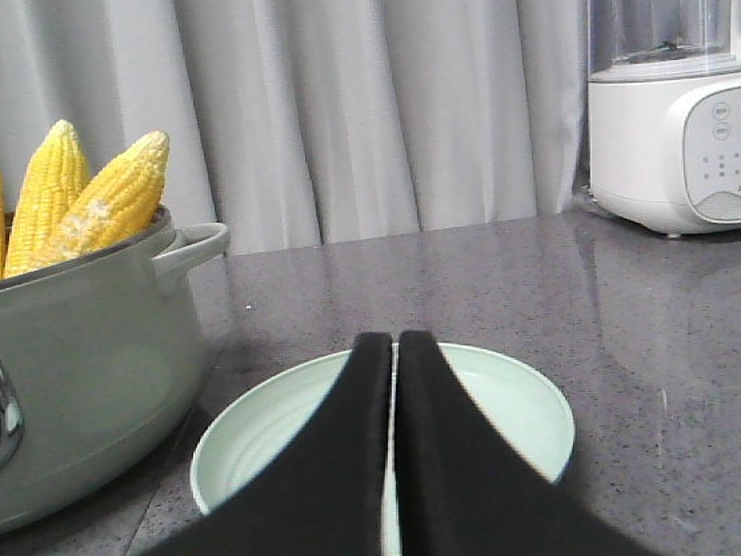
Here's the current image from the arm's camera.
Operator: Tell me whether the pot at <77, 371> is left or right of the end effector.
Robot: Left
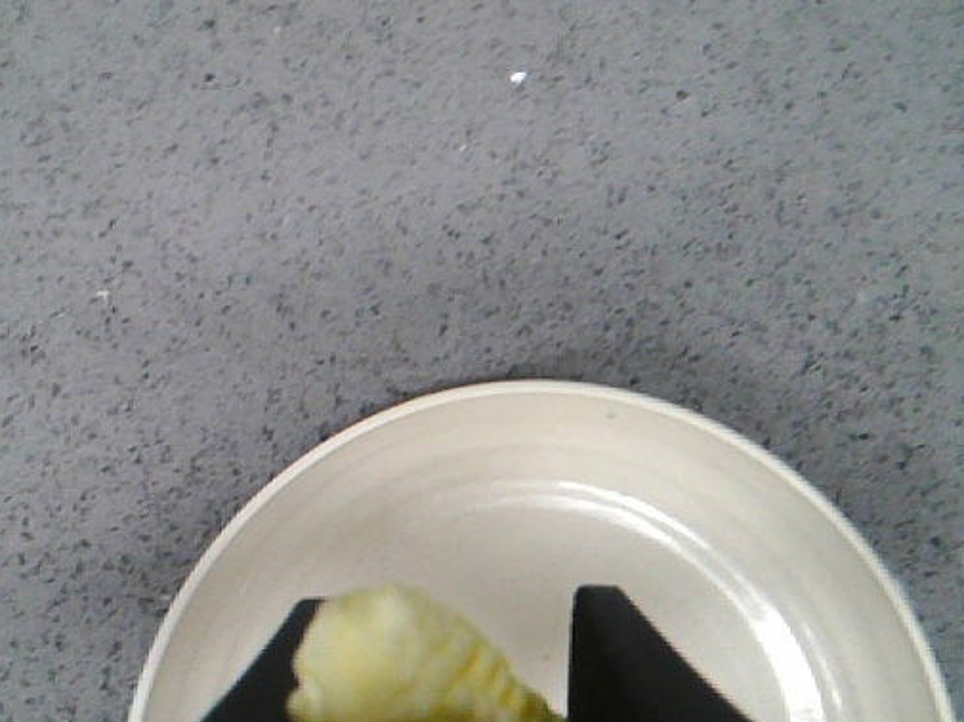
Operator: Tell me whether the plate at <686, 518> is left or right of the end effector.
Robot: Right
